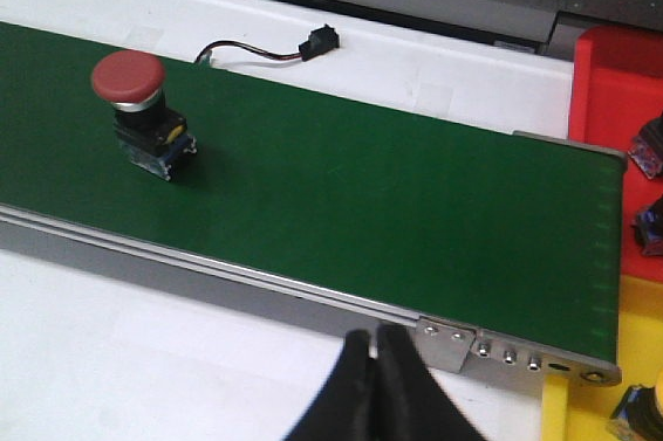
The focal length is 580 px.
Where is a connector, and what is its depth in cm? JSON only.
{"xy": [323, 39], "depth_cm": 53.8}
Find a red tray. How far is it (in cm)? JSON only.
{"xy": [628, 68], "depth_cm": 53.0}
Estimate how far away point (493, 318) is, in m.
0.326
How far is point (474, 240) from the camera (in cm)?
35.4
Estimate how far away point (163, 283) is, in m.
0.409
